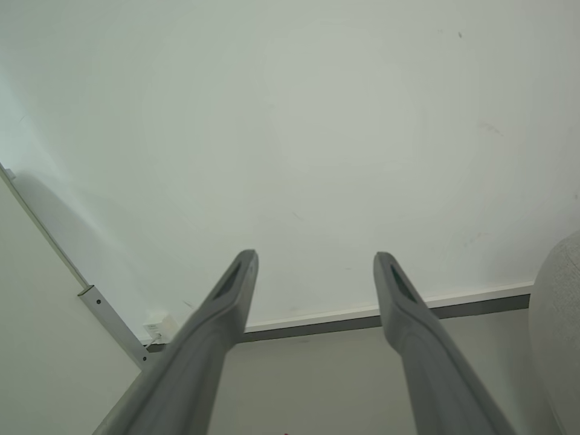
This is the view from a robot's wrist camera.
> How far back from the spot at pixel (x=217, y=127) is the spot at pixel (x=187, y=244) along the optical axis?
Estimated 17.7 cm.
> Range to the spot at pixel (x=248, y=360)?
About 87.2 cm.
> checking depth order, the spot at pixel (x=361, y=159) or the spot at pixel (x=436, y=17) nearer the camera?
Looks like the spot at pixel (x=436, y=17).
> How far from the camera would you say the spot at pixel (x=152, y=30) is?
The spot at pixel (x=152, y=30) sits about 63.0 cm away.
> Could you estimate how far the spot at pixel (x=483, y=35) is from the camera?
46.2 cm.
